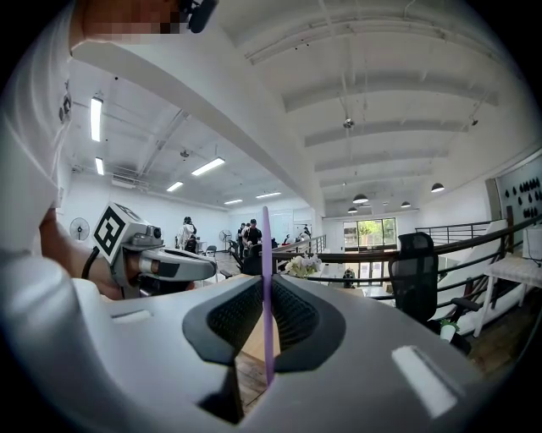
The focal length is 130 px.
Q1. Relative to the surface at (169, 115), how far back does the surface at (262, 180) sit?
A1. Approximately 426 centimeters

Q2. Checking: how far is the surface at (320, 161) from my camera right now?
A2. Approximately 435 centimeters

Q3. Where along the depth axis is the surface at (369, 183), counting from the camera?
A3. Approximately 524 centimeters

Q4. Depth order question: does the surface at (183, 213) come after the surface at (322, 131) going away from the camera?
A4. Yes

